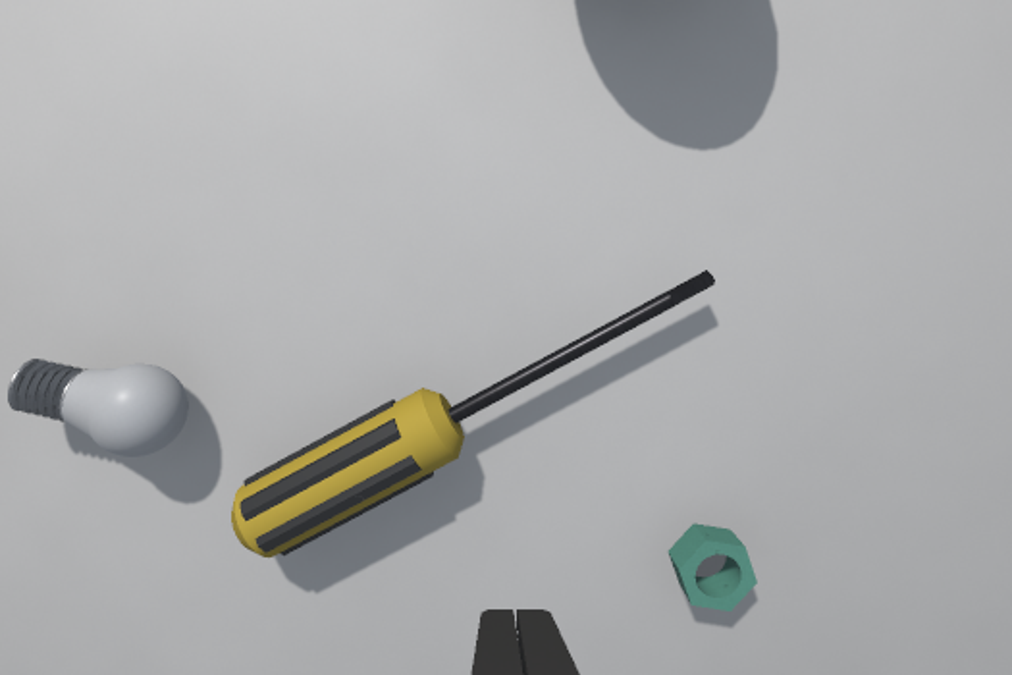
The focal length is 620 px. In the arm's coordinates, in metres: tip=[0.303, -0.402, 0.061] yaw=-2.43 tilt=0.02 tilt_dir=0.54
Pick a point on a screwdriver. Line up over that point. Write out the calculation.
Screwdriver: at (392, 448)
Going straight down, the gripper lands at: (503, 512)
Gap right in the image ≈ -0.025 m
Gap up in the image ≈ 0.023 m
Image right, in the arm's axes = (cos(yaw), sin(yaw)) = (cos(-2.43), sin(-2.43)) = (-0.757, -0.653)
Image up, in the arm's axes = (-sin(yaw), cos(yaw)) = (0.653, -0.757)
Move = gap right × image right + gap up × image up = -0.025 × (-0.757, -0.653) + 0.023 × (0.653, -0.757) = (0.034, -0.001) m
New position = tip + move = (0.303, -0.402) + (0.034, -0.001) = (0.337, -0.403) m
Length of the move = √(0.034² + (-0.001)²) = 0.034 m
Lined up before the move (within 0.02 m)? 0.034 ≥ 0.02, so no
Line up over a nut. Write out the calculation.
Nut: at (719, 583)
Going straight down, the gripper lands at: (503, 512)
Gap right in the image ≈ 0.051 m
Gap up in the image ≈ -0.015 m
Image right, in the arm's axes = (cos(yaw), sin(yaw)) = (cos(-2.43), sin(-2.43)) = (-0.757, -0.653)
Image up, in the arm's axes = (-sin(yaw), cos(yaw)) = (0.653, -0.757)
Move = gap right × image right + gap up × image up = 0.051 × (-0.757, -0.653) + (-0.015) × (0.653, -0.757) = (-0.048, -0.022) m
New position = tip + move = (0.303, -0.402) + (-0.048, -0.022) = (0.255, -0.424) m
Length of the move = √((-0.048)² + (-0.022)²) = 0.053 m
Lined up before the move (within 0.02 m)? 0.053 ≥ 0.02, so no
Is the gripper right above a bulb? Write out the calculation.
Bulb: at (105, 404)
Going straight down, the gripper lands at: (503, 512)
Gap right in the image ≈ -0.083 m
Gap up in the image ≈ 0.032 m
Image right, in the arm's axes = (cos(yaw), sin(yaw)) = (cos(-2.43), sin(-2.43)) = (-0.757, -0.653)
Image up, in the arm's axes = (-sin(yaw), cos(yaw)) = (0.653, -0.757)
Move = gap right × image right + gap up × image up = -0.083 × (-0.757, -0.653) + 0.032 × (0.653, -0.757) = (0.084, 0.030) m
New position = tip + move = (0.303, -0.402) + (0.084, 0.030) = (0.387, -0.372) m
Length of the move = √(0.084² + 0.030²) = 0.089 m
Lined up (within 0.02 m)? 0.089 ≥ 0.02, so no
